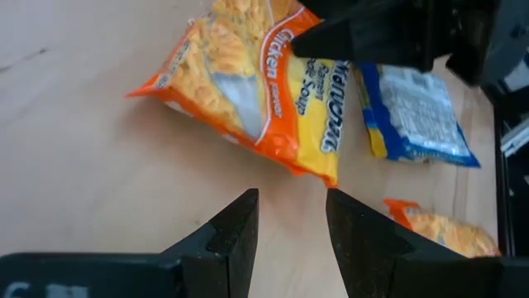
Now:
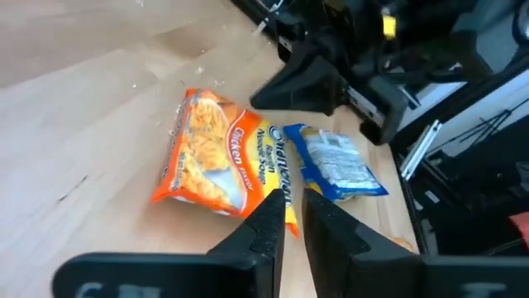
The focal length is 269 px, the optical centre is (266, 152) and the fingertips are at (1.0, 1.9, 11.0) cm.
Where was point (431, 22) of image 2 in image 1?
out of view
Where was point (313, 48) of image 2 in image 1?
out of view
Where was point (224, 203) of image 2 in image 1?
[233, 124]
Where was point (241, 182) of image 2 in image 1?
[267, 103]
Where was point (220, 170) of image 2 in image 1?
[238, 77]
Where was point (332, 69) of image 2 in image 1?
out of view
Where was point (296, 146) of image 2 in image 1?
[364, 77]
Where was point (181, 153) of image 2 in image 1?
[186, 41]
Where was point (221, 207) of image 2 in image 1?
[227, 129]
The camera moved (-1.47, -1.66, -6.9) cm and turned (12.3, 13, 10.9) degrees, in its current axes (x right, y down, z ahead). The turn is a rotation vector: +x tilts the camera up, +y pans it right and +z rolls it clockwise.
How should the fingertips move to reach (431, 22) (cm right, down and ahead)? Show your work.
Same point in image 1: out of view, so can't triangulate
Depth ≈ 23.9 cm
Right of the camera ≈ 14.8 cm
Down from the camera ≈ -11.7 cm
Offset = (right, down, depth) − fingertips = (14.8, -11.7, 23.9) − (1.0, 1.9, 11.0) = (13.8, -13.6, 12.9) cm
Between the fingers? no
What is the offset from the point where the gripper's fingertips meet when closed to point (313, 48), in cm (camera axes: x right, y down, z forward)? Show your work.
Same point in image 1: out of view, so can't triangulate
Depth ≈ 25.8 cm
Right of the camera = (x − centre x) × depth / focal length = (313 − 266) × 25.8 / 269 = 4.5 cm
Down from the camera = (y − centre y) × depth / focal length = (48 − 152) × 25.8 / 269 = -10.0 cm
Offset = (right, down, depth) − fingertips = (4.5, -10.0, 25.8) − (1.0, 1.9, 11.0) = (3.5, -11.9, 14.8) cm
Between the fingers? no
